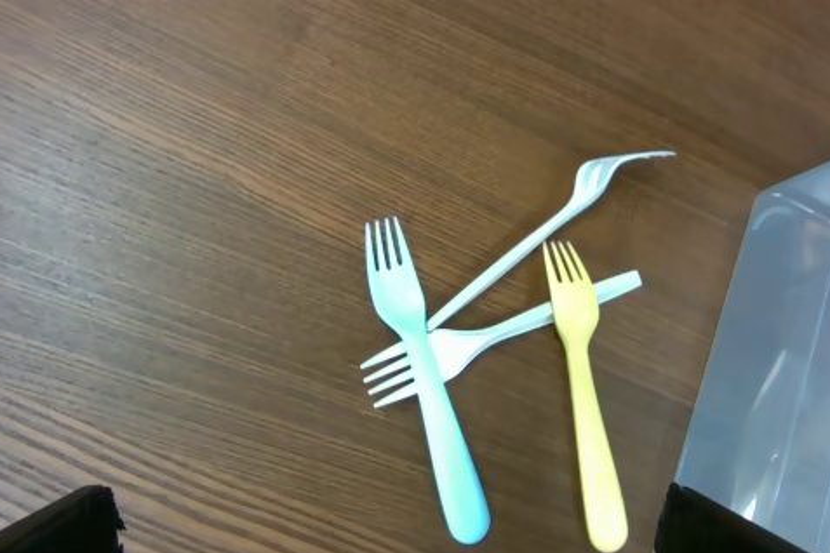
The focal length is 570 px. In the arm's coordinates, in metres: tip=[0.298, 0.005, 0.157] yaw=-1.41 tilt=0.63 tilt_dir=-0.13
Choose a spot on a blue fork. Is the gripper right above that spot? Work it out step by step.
Blue fork: at (425, 400)
Spot straight below the gripper: (310, 436)
Offset right in the picture ≈ 0.051 m
Offset up in the picture ≈ 0.017 m
Picture right, in the arm's axes = (cos(yaw), sin(yaw)) = (cos(-1.41), sin(-1.41)) = (0.160, -0.987)
Picture up, in the arm's axes = (-sin(yaw), cos(yaw)) = (0.987, 0.160)
Move = offset right × picture right + offset up × picture up = 0.051 × (0.160, -0.987) + 0.017 × (0.987, 0.160) = (0.025, -0.048) m
New position = tip + move = (0.298, 0.005) + (0.025, -0.048) = (0.323, -0.043) m
Distance to move = √(0.025² + (-0.048)²) = 0.054 m
Lined up (within 0.02 m)? 0.054 ≥ 0.02, so no
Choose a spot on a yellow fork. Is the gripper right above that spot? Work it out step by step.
Yellow fork: at (583, 409)
Spot straight below the gripper: (310, 436)
Offset right in the picture ≈ 0.136 m
Offset up in the picture ≈ 0.013 m
Picture right, in the arm's axes = (cos(yaw), sin(yaw)) = (cos(-1.41), sin(-1.41)) = (0.160, -0.987)
Picture up, in the arm's axes = (-sin(yaw), cos(yaw)) = (0.987, 0.160)
Move = offset right × picture right + offset up × picture up = 0.136 × (0.160, -0.987) + 0.013 × (0.987, 0.160) = (0.035, -0.132) m
New position = tip + move = (0.298, 0.005) + (0.035, -0.132) = (0.333, -0.127) m
Distance to move = √(0.035² + (-0.132)²) = 0.137 m
Lined up (within 0.02 m)? 0.137 ≥ 0.02, so no
